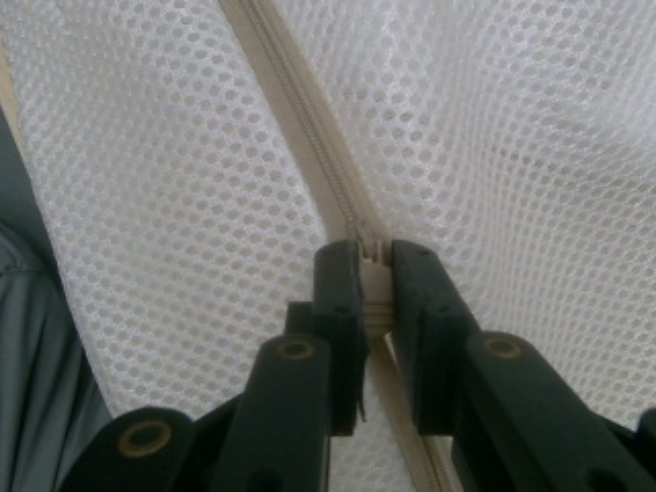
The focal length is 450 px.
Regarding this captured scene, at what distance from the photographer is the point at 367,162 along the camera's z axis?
0.326 feet

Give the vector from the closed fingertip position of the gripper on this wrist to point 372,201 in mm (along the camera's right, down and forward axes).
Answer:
(1, -16, -12)

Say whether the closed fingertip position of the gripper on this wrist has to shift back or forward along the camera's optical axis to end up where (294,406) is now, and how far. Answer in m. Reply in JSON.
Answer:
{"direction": "back", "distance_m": 0.056}

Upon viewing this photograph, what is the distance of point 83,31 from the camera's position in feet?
0.356

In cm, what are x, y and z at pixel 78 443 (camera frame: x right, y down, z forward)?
(-11.9, 9.5, 21.2)

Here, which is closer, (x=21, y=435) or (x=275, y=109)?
(x=275, y=109)

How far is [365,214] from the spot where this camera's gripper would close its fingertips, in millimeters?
20

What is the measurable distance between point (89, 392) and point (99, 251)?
0.157m

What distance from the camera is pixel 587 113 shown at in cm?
13.3

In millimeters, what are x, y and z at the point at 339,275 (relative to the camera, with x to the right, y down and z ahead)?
(2, 6, 84)

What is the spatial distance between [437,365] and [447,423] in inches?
0.40

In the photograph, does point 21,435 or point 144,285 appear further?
point 21,435

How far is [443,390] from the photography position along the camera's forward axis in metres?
0.075

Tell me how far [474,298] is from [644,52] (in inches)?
3.73

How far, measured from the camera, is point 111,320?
10.3 cm

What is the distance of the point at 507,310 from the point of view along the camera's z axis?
12.0 cm

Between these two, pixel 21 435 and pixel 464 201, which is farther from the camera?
pixel 21 435

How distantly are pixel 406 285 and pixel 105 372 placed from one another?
0.073 metres

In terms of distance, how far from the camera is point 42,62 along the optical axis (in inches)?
4.48

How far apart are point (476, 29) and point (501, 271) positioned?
6.3 cm

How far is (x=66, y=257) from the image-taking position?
0.352 feet

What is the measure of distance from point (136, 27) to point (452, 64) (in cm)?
7.3

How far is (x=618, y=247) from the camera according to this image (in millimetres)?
134

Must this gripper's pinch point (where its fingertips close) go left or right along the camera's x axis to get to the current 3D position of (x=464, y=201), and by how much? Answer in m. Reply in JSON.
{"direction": "right", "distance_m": 0.023}

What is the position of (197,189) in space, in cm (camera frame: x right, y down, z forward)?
(-2.9, -1.2, 9.8)
